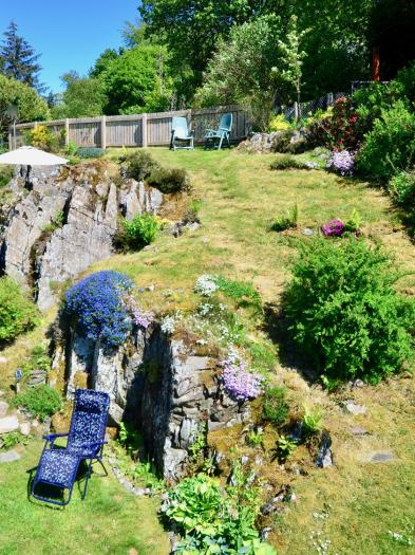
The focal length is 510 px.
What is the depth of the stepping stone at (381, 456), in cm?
655.1
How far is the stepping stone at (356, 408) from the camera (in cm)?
737.9
